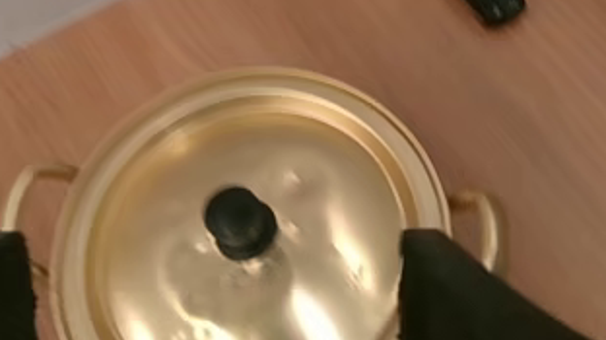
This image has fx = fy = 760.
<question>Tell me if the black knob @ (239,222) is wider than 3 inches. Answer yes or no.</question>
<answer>No</answer>
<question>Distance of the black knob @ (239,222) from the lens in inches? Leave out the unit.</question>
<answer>11.6</answer>
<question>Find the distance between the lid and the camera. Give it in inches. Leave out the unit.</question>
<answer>12.4</answer>
